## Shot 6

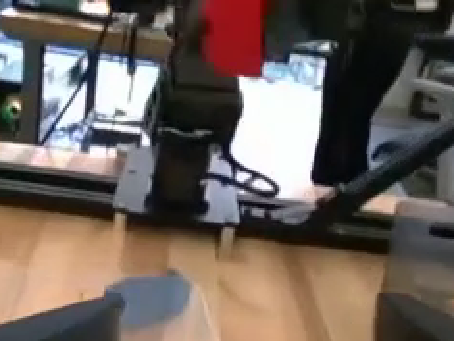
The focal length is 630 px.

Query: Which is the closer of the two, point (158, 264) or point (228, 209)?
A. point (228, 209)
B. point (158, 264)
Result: B
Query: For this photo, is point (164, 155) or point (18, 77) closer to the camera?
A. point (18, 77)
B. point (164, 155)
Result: B
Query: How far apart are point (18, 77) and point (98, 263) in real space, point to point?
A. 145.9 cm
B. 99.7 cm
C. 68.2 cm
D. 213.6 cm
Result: D
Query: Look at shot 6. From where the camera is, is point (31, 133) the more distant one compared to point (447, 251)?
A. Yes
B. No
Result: A
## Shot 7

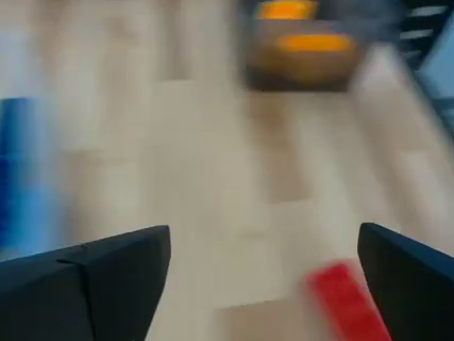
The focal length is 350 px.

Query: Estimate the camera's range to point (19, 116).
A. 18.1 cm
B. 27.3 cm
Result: B
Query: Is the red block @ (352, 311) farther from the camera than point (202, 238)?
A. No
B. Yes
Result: A
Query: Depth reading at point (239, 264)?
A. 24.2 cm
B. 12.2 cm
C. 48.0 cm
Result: A
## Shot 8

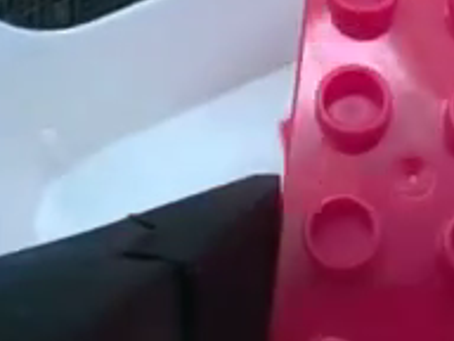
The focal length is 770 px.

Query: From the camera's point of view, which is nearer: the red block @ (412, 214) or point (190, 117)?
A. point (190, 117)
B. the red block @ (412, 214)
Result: B
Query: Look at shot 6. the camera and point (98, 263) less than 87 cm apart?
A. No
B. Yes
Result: B
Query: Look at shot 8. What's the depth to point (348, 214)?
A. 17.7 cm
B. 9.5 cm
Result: B
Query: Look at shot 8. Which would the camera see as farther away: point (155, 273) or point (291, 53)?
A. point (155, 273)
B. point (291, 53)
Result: B
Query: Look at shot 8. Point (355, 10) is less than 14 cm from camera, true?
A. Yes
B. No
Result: A
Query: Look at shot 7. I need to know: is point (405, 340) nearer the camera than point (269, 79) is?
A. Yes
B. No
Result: A
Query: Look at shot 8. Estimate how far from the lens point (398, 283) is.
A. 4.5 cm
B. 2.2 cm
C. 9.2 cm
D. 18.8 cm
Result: C
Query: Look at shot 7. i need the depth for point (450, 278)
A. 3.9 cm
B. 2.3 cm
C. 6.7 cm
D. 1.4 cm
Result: C
